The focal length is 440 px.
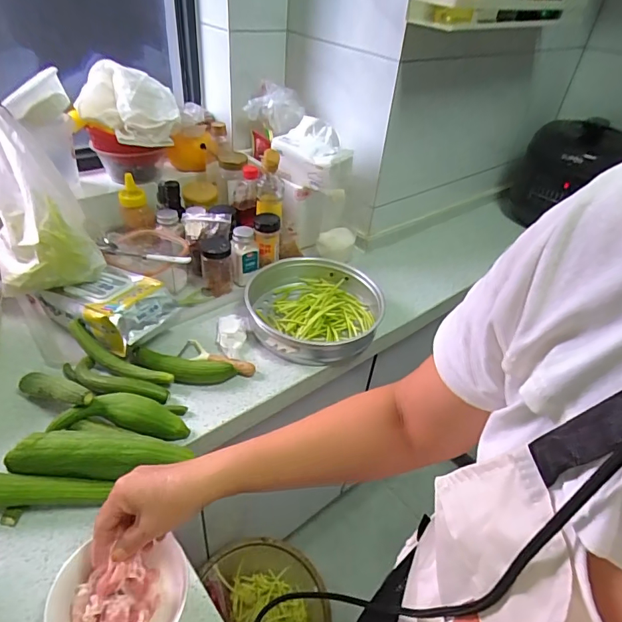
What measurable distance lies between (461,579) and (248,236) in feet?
2.346

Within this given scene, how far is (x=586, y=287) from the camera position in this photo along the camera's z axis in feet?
0.718

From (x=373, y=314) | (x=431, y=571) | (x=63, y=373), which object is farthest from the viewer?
(x=373, y=314)

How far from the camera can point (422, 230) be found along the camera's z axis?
4.015 ft

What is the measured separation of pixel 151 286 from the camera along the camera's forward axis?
0.737m

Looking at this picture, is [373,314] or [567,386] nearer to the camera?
[567,386]

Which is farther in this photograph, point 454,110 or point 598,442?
point 454,110

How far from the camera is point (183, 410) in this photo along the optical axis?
2.187ft

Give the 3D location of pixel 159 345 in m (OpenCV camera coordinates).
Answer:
(-0.267, 0.060, 0.784)

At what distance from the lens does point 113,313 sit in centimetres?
67.8

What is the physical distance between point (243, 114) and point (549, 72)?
798 millimetres

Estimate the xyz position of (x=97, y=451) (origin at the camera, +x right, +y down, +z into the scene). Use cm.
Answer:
(-25.5, 16.8, 52.9)

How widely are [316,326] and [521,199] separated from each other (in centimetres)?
77.6

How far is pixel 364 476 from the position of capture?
423 millimetres

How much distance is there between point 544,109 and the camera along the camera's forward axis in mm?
1228

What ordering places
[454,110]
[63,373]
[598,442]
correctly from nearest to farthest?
[598,442] → [63,373] → [454,110]

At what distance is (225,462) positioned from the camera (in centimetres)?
40.7

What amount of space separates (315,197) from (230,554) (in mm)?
804

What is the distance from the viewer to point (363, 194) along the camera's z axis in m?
1.019

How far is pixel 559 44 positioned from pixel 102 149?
1.116m

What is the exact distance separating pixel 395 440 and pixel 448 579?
129 millimetres

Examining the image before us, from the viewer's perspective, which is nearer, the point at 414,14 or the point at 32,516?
the point at 32,516

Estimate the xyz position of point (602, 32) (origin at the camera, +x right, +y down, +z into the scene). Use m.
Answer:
(0.768, -0.735, 1.170)
